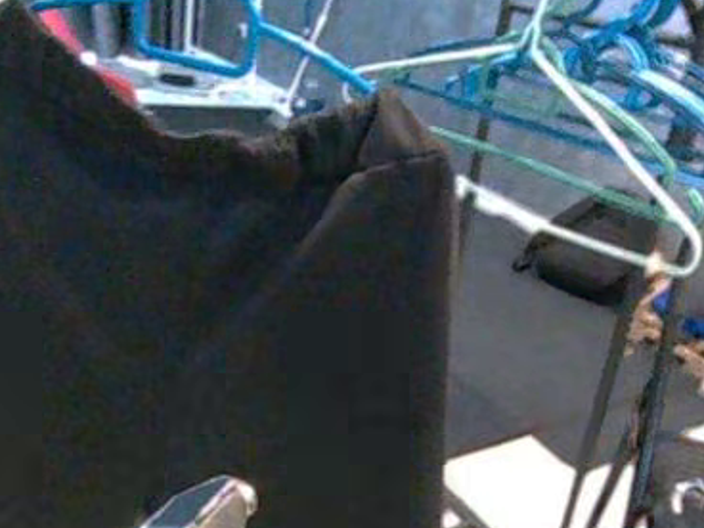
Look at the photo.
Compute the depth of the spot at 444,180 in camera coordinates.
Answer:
15.8 in
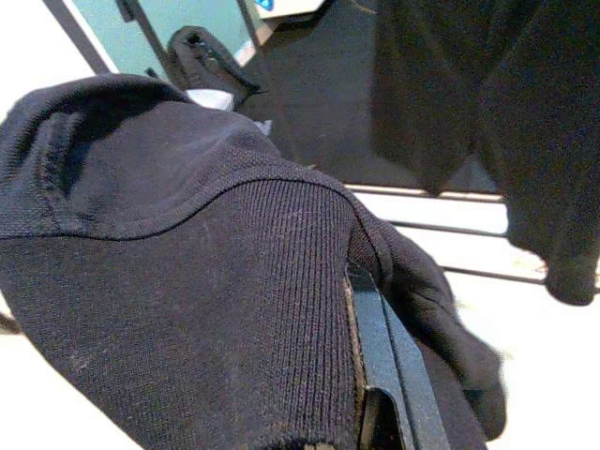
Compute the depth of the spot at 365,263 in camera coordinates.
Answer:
4.4 in
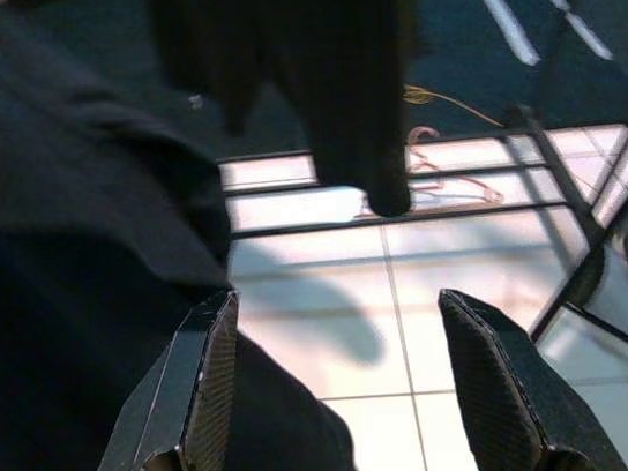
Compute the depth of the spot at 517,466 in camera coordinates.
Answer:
2.9 in
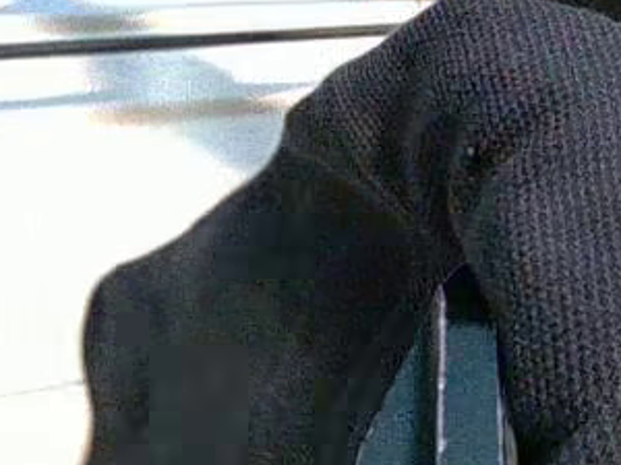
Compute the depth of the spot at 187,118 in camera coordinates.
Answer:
36.0 in
